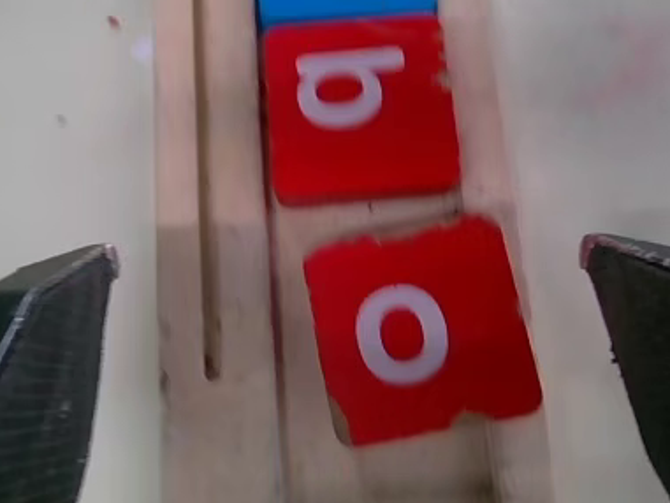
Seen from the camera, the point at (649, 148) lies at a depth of 116 mm.
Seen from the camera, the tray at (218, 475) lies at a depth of 103 mm.
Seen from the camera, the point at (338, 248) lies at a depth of 107 mm.
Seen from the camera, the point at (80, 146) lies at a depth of 115 mm.
